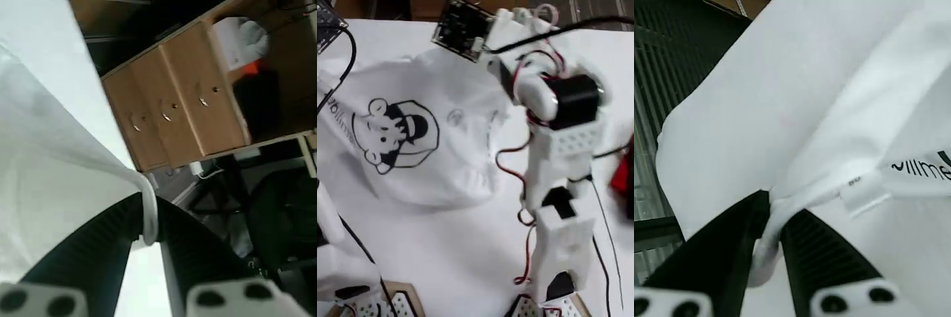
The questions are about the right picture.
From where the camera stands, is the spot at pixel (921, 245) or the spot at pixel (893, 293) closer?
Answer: spot at pixel (893, 293)
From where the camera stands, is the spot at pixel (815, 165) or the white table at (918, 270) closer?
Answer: spot at pixel (815, 165)
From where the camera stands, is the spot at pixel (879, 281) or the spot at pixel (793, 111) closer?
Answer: spot at pixel (879, 281)
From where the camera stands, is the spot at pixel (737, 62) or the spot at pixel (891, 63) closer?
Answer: spot at pixel (891, 63)
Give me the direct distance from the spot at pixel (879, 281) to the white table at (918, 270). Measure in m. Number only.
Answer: 0.257
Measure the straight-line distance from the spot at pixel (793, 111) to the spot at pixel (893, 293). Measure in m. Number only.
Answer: 0.316
